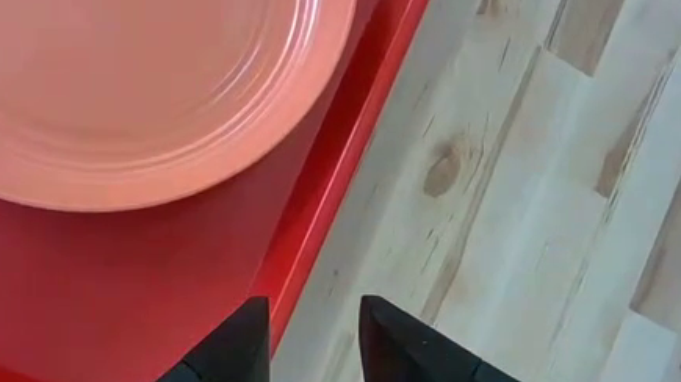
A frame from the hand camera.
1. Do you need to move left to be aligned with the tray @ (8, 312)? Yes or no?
Yes.
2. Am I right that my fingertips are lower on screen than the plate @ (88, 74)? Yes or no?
Yes.
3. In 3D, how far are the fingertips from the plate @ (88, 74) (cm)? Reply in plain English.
Measured at the fingertips, my distance to the plate @ (88, 74) is 20.6 centimeters.
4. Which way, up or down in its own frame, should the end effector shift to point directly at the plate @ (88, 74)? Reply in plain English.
To aim directly at the plate @ (88, 74), the end effector must shift, in its own frame, up.
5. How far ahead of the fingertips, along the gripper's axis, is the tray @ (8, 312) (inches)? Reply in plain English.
The remaining forward travel before the fingers are even with the tray @ (8, 312) is 4.9 inches.
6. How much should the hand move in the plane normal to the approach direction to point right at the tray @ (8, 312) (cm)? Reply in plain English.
The alignment correction needed for the tray @ (8, 312) in the gripper's frame is 14.3 centimeters to the left and 6.7 centimeters down.
